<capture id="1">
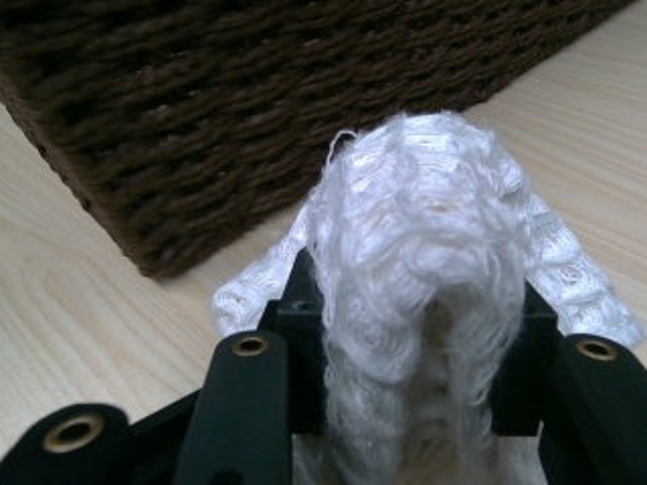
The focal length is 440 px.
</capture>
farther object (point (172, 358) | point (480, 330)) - Point (172, 358).
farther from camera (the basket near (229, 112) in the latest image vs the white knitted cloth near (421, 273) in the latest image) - The basket.
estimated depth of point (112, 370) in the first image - 156 mm.
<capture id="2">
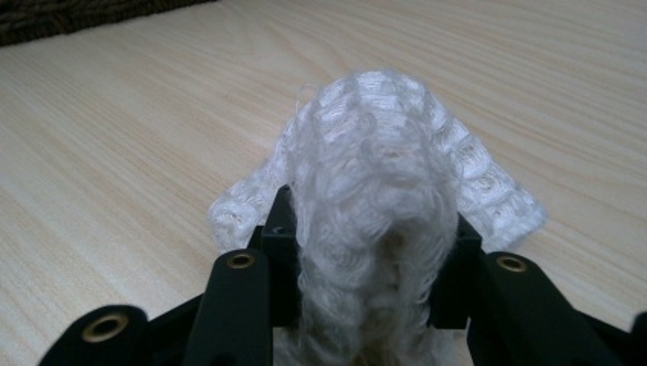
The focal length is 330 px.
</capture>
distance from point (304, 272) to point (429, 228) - 28 mm.
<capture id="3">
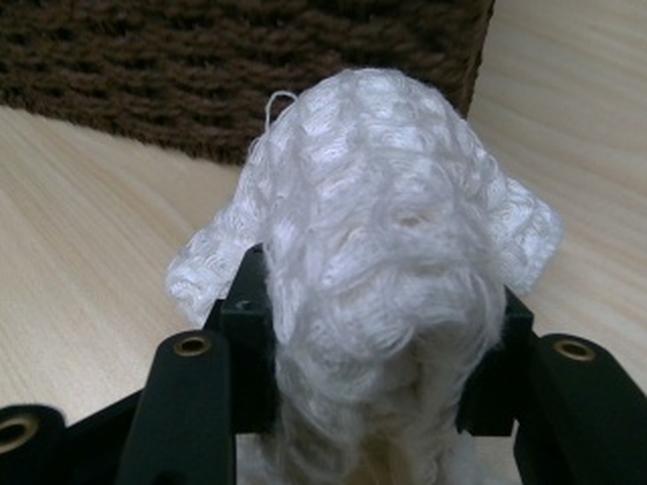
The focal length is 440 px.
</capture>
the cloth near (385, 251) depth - 64 mm.
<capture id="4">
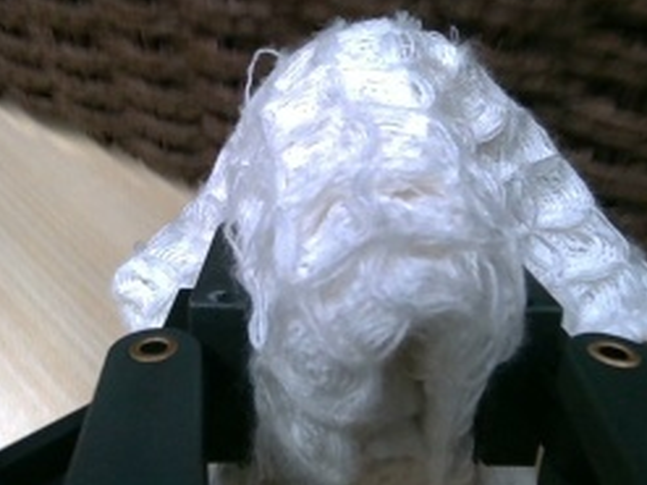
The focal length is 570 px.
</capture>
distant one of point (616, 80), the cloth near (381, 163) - Point (616, 80).
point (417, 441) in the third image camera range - 76 mm.
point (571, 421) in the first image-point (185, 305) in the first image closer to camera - Point (571, 421) in the first image.
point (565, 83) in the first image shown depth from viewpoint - 242 mm.
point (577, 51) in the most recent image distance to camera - 92 mm.
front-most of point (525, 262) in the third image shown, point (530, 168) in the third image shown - Point (525, 262) in the third image shown.
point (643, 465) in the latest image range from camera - 54 mm.
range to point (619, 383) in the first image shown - 57 mm.
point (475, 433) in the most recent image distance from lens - 80 mm.
